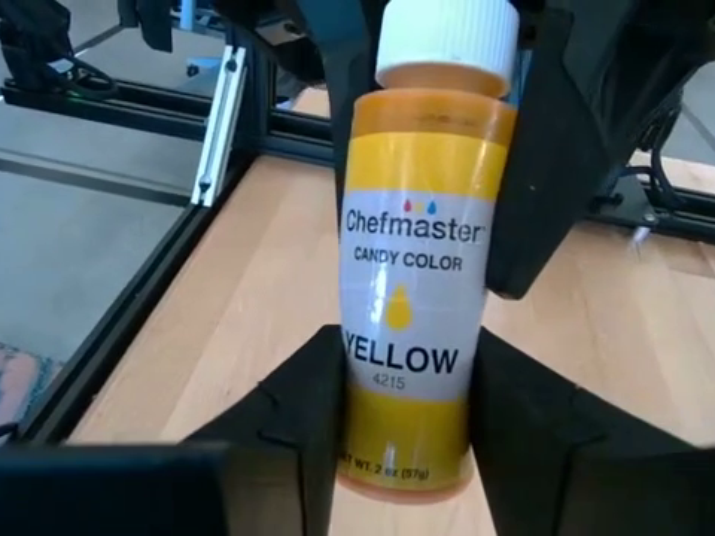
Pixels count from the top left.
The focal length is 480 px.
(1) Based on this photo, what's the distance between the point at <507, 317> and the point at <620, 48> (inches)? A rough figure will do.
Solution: Straight line: 12 inches.
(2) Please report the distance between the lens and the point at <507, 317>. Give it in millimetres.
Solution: Close to 387 millimetres.
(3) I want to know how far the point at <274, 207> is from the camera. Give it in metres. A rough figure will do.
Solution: 0.46 metres or so.
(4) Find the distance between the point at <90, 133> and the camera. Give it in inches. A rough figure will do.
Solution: 82 inches, roughly.
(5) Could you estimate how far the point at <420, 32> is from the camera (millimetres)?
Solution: Estimated at 88 millimetres.
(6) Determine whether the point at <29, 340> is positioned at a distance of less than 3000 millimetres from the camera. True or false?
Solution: True
